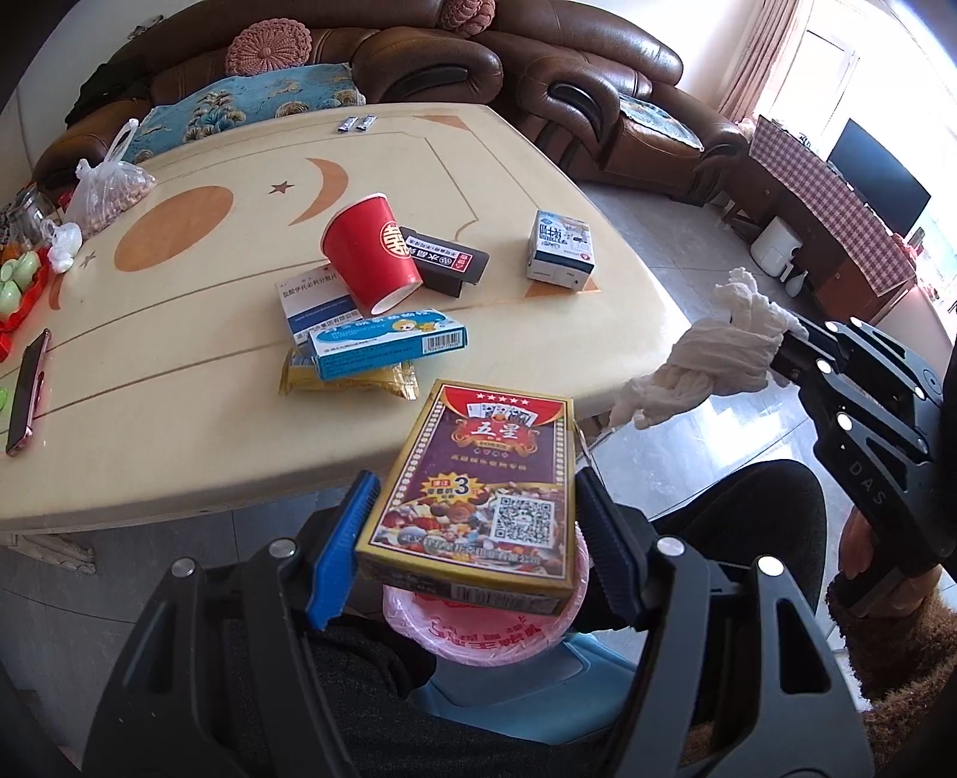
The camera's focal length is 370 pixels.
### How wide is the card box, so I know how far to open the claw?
about 5.8 cm

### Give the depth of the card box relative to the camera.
about 11.0 cm

